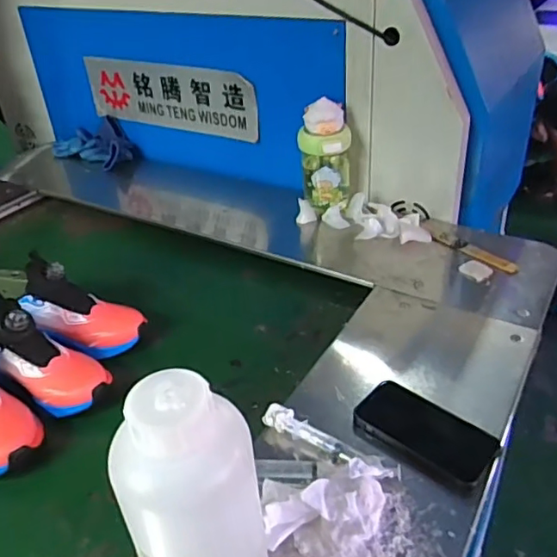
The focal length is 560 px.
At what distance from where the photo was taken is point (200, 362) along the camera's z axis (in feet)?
2.570

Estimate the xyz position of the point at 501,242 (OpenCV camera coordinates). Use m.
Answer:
(0.376, -0.061, 0.938)

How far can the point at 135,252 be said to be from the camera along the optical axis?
109.7 cm

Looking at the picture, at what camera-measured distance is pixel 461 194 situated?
3.237ft

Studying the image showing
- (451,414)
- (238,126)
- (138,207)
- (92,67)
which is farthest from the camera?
(138,207)

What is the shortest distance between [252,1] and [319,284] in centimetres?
51.9

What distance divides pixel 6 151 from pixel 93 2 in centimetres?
122.2

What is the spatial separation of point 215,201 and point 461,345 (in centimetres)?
72.8

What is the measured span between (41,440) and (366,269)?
55.1 centimetres

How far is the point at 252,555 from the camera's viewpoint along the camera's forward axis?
0.418 meters

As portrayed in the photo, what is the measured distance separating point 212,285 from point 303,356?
28.5cm

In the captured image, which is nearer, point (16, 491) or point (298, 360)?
point (16, 491)

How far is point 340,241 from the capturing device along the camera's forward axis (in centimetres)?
103.1

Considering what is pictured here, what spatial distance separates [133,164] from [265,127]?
1.284ft

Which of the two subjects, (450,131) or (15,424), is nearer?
(15,424)

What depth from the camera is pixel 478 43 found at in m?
1.154

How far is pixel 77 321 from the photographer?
2.583 feet

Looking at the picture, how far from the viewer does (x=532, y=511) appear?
4.246 feet

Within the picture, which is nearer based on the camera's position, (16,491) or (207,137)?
(16,491)

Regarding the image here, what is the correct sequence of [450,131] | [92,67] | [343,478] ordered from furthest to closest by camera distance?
1. [92,67]
2. [450,131]
3. [343,478]

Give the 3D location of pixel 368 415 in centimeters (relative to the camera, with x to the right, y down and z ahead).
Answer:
(10.1, 15.4, 63.4)

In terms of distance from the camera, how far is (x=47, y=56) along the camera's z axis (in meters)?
1.338

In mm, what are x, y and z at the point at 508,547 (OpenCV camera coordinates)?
(506, 592, 1243)
